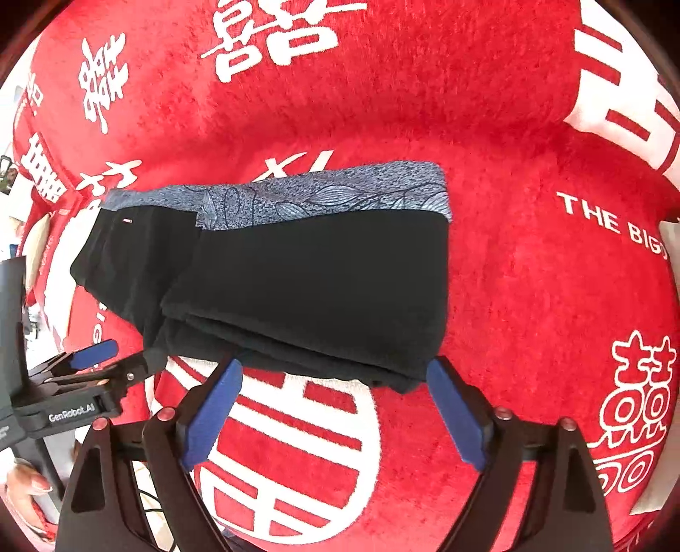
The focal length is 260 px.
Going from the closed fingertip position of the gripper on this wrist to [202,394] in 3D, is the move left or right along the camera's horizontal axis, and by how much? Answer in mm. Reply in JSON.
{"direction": "left", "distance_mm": 49}

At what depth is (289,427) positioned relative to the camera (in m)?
0.180

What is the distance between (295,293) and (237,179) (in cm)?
23.6

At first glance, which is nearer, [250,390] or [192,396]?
[192,396]

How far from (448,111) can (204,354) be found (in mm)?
314

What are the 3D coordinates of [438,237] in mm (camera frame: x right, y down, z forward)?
(66, -34, 158)

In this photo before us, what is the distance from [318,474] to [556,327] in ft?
0.716

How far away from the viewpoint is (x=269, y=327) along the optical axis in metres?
0.167

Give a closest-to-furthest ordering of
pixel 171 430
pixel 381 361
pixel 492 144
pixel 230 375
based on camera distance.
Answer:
1. pixel 171 430
2. pixel 230 375
3. pixel 381 361
4. pixel 492 144

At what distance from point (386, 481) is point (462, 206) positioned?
0.232 metres

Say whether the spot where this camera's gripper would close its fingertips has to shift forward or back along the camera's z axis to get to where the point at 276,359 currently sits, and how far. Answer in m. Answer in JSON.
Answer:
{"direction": "forward", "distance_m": 0.043}

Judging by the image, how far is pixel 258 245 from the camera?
195 millimetres

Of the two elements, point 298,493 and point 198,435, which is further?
point 298,493

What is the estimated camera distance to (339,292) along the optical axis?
0.538 ft

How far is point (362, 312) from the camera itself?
6.17 inches

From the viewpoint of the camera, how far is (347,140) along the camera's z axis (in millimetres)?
262

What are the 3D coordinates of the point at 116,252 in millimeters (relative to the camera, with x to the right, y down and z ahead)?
(-324, -54, 282)

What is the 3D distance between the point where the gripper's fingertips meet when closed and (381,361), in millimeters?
29

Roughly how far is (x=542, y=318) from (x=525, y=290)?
2.7 cm

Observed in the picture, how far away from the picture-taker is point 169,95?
0.722ft

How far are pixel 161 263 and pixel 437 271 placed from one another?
28.2 centimetres

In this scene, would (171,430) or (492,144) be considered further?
(492,144)

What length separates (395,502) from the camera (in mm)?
143

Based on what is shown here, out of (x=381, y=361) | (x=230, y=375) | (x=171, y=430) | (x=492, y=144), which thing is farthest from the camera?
(x=492, y=144)

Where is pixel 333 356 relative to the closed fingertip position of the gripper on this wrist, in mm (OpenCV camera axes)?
(-3, 4, 25)

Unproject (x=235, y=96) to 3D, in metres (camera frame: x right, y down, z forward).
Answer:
(-0.114, -0.217, 0.219)

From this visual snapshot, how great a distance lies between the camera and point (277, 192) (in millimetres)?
201
